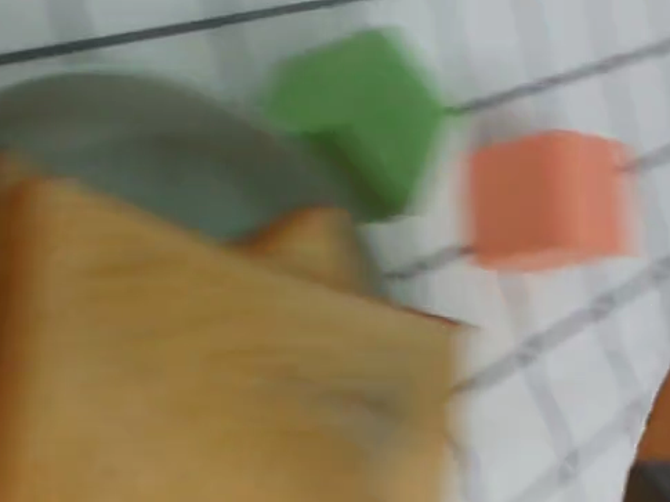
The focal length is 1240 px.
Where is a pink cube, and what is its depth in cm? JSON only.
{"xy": [551, 212], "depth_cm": 38.6}
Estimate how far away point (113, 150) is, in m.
0.300
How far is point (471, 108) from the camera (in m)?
0.441
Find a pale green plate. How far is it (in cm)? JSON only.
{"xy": [127, 133], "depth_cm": 30.2}
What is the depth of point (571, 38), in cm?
50.5
